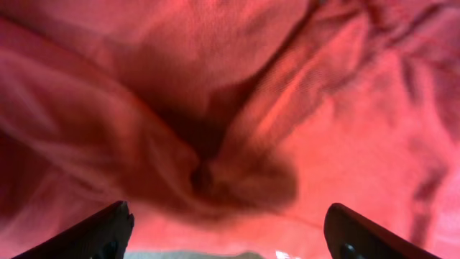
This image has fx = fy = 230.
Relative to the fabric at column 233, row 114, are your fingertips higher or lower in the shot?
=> In the shot, the fingertips appear lower than the fabric at column 233, row 114.
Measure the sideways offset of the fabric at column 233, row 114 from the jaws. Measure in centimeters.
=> My estimate is 0.3 cm right.
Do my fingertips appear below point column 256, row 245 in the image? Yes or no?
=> No.
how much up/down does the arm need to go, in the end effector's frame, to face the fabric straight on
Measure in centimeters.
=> Estimate: 3.2 cm up.
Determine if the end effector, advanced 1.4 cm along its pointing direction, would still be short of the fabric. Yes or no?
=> Yes.
